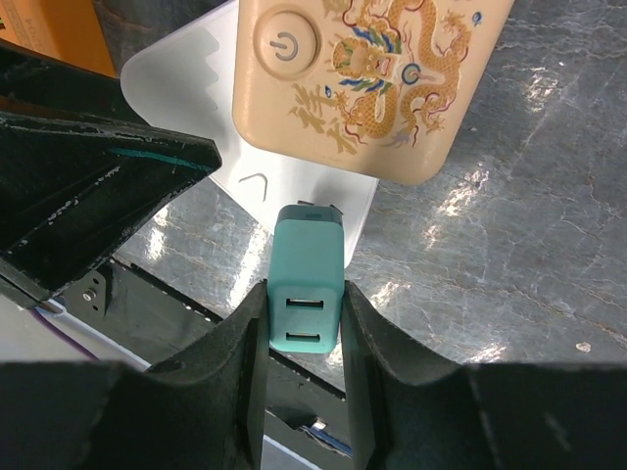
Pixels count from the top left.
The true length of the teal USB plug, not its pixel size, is 55mm.
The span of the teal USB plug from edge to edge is 25mm.
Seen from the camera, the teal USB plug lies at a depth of 126mm.
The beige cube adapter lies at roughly 88mm from the camera.
